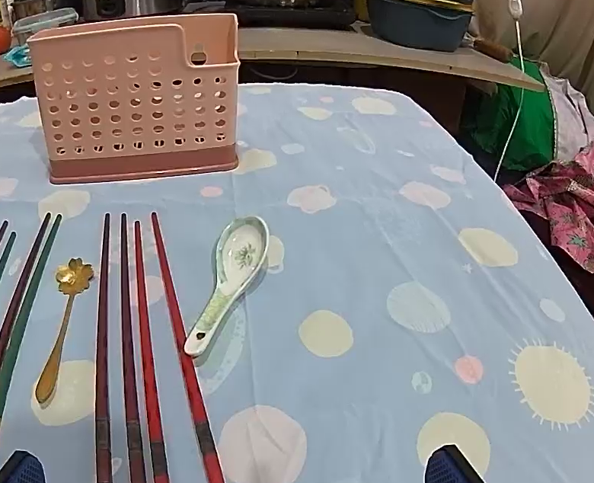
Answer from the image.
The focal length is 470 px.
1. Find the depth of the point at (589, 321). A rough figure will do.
33 cm.
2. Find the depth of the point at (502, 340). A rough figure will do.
29 cm.
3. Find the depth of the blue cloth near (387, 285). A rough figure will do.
33 cm.
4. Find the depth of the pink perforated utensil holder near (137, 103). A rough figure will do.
39 cm.
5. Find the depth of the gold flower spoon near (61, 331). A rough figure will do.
27 cm.
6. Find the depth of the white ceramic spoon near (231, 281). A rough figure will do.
32 cm.
